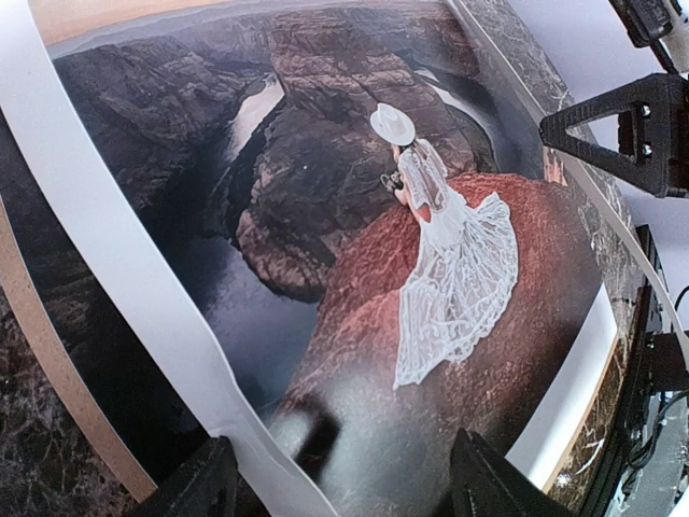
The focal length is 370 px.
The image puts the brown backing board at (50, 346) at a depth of 78 mm.
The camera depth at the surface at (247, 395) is 104 mm.
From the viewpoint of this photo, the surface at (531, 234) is 197 mm away.
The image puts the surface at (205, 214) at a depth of 109 mm.
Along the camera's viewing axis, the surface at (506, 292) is 174 mm out.
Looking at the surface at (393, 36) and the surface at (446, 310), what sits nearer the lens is the surface at (446, 310).
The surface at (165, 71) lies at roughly 109 mm from the camera.
